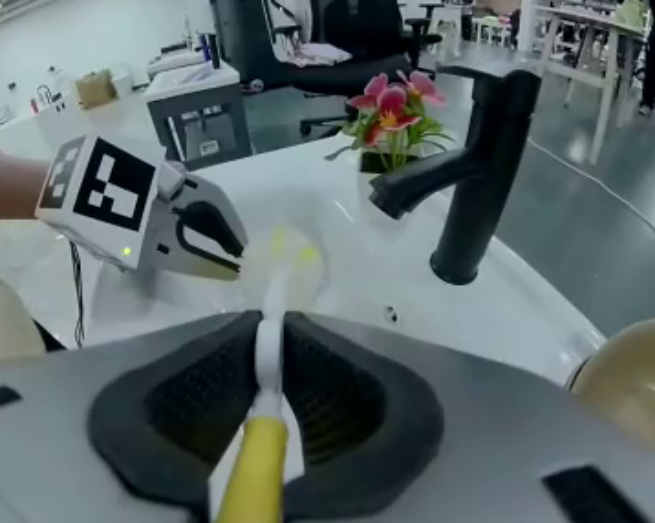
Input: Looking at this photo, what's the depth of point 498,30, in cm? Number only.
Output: 355.9
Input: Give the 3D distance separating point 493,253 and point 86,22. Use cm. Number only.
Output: 589.0
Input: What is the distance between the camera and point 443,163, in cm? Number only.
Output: 15.6
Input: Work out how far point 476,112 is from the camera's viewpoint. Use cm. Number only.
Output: 15.4
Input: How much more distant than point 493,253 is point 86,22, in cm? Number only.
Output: 205.2
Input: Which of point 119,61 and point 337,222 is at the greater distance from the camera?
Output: point 119,61
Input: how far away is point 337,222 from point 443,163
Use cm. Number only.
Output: 17.5
